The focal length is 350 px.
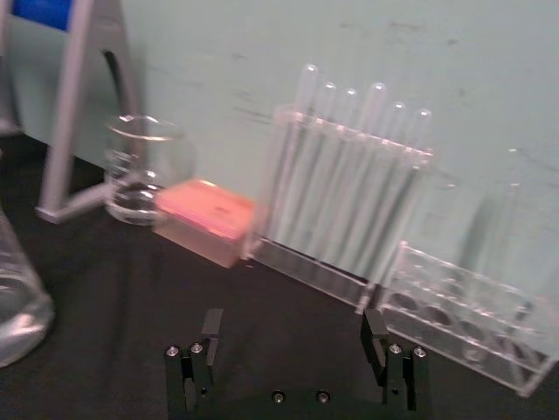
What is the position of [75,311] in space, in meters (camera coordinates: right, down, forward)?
(-0.175, 0.088, 0.296)

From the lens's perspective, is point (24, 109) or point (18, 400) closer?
point (18, 400)

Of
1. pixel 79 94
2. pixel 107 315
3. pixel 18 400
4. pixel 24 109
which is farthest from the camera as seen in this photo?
pixel 24 109

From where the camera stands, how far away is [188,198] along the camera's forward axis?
41.9 cm

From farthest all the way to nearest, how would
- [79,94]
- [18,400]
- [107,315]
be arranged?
[79,94] > [107,315] > [18,400]

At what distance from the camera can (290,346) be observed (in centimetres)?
31.8

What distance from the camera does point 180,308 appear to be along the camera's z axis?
32.8cm

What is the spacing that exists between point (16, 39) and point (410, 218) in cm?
65.0

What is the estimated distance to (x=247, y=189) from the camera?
0.466 m

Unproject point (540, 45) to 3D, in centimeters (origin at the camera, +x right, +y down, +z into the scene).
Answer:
(23.1, -14.4, 29.9)

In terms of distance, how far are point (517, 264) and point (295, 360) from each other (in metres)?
0.262

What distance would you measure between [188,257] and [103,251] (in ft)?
0.298

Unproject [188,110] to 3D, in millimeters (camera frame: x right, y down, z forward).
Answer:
(-120, -134, 462)

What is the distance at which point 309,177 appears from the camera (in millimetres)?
421

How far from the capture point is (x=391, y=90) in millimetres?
357

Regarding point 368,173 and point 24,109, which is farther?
point 24,109

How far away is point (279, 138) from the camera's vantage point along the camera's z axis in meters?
0.422

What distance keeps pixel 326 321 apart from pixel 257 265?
0.353 ft

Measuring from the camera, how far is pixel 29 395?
23.0 cm

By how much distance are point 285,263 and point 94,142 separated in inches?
14.46

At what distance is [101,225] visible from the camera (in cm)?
41.6

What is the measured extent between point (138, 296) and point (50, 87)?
426mm
